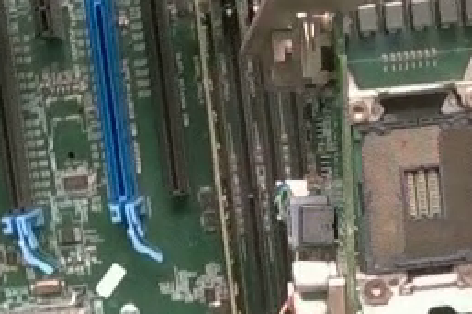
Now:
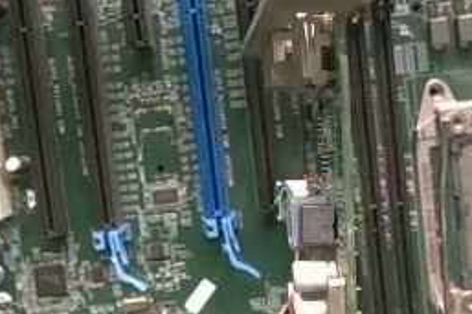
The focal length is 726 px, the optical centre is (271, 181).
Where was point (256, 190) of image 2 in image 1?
[162, 177]
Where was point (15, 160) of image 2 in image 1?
out of view
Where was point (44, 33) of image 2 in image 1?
out of view
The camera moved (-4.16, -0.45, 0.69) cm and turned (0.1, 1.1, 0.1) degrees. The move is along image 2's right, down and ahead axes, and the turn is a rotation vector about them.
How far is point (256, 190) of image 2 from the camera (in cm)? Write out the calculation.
Match in image 1: (162, 177)
Lens distortion: small
Without the rotation = (162, 177) rotated by (-0.1, -1.1, -0.1) degrees = (148, 178)
Parallax in x = 148 − 256 = -108 px
Pixels from centre = 148 − 271 = -123 px
Depth = (focal length × move right − pixels from centre × move ahead) ÷ parallax = (726 × (-4.16) − (-123) × 0.69) ÷ (-108) = (-3020.16 − (-84.87)) ÷ (-108) = -2935.29 ÷ (-108) = 27.2 cm
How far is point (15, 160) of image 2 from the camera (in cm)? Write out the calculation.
Match in image 1: out of view, so can't triangulate
Estimated depth ≈ 25.9 cm
